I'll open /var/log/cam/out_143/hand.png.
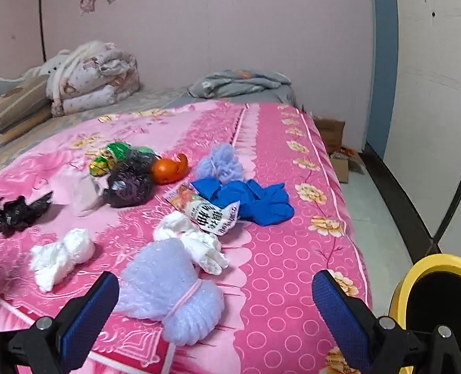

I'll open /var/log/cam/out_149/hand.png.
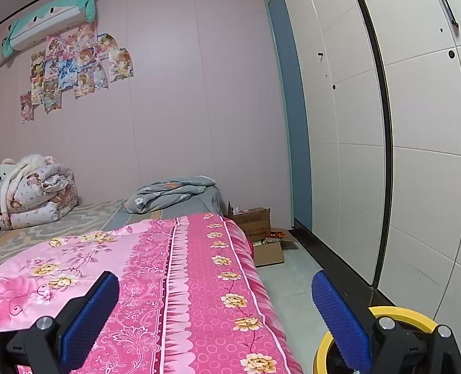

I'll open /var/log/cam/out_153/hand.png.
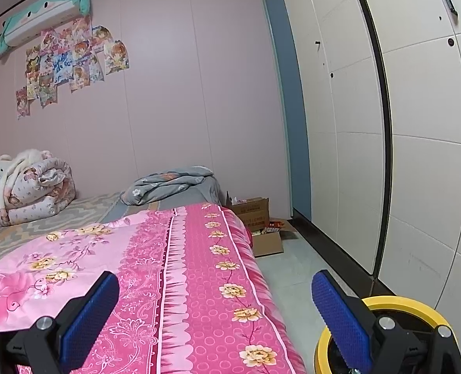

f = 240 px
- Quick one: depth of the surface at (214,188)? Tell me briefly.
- The depth is 1554 mm.
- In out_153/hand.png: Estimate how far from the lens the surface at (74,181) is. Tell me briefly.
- I'd say 1735 mm.
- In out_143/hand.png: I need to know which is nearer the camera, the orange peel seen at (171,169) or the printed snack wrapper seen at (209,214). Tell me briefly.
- The printed snack wrapper is in front.
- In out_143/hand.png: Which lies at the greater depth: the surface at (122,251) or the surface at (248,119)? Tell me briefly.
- the surface at (248,119)
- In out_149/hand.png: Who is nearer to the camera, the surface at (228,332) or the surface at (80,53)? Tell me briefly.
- Looks like the surface at (228,332).
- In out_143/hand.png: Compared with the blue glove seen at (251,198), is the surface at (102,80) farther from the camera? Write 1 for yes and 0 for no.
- 1
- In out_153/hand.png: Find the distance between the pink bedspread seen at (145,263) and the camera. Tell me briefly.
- It's about 543 mm away.
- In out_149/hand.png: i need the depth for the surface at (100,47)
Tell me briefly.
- Approximately 1557 mm.
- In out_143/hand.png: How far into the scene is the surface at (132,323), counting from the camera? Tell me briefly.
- I'd estimate 150 mm.
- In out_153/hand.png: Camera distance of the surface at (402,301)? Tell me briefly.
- It's about 343 mm away.
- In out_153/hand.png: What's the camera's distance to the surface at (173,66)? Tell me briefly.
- 1646 mm.
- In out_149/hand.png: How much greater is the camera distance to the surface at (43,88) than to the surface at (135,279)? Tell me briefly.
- Just about 1035 mm.
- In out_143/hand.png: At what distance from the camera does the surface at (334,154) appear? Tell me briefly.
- The camera is 1472 mm from the surface at (334,154).
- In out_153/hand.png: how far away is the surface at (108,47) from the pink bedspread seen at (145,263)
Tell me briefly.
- They're about 1837 mm apart.
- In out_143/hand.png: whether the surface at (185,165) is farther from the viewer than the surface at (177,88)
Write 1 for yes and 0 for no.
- 0
